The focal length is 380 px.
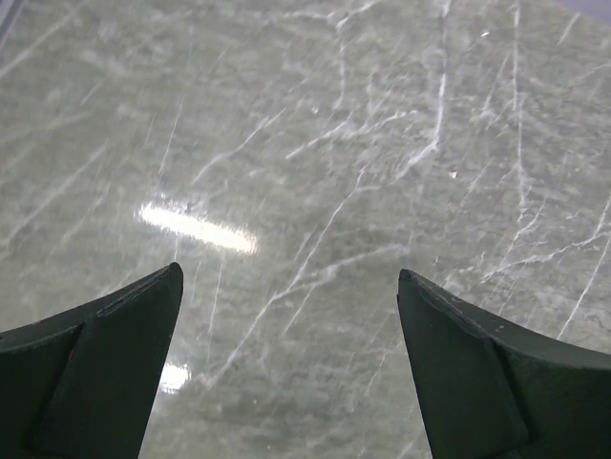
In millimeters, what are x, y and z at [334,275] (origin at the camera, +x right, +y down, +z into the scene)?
(32, 46, 395)

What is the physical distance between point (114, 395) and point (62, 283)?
1.022 ft

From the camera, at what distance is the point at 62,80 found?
381mm

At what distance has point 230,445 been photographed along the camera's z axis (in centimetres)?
35.4

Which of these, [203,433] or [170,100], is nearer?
[203,433]

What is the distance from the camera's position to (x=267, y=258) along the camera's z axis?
1.268ft

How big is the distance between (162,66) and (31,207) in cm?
19.5

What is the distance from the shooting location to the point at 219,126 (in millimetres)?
400

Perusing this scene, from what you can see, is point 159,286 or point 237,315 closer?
point 159,286

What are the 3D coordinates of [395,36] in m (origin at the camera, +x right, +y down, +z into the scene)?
(0.112, -0.238, 0.453)

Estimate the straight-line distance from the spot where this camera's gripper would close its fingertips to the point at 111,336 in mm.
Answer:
70

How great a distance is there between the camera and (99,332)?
0.295ft

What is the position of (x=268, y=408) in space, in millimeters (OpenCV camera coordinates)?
(-35, 173, 364)

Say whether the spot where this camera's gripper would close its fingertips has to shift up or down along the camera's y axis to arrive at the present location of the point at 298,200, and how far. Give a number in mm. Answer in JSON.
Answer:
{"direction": "up", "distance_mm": 51}

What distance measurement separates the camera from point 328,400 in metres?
0.37

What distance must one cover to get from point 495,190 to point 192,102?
0.36 metres

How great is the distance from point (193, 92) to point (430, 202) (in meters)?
0.29

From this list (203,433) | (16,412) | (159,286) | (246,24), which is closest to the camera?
(16,412)

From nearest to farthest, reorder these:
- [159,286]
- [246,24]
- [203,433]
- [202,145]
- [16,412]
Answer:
1. [16,412]
2. [159,286]
3. [203,433]
4. [202,145]
5. [246,24]

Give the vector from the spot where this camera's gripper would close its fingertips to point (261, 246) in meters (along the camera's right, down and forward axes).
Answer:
(-0.039, -0.003, 0.238)

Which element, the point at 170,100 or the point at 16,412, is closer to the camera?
the point at 16,412

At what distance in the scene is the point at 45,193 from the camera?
1.186ft

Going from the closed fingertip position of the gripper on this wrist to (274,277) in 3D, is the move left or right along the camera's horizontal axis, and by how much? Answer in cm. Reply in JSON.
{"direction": "left", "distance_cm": 2.5}

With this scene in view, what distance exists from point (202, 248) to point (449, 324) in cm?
31.4

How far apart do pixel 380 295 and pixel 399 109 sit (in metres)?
0.22

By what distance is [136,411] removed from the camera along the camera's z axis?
110mm

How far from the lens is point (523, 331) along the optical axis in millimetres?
87
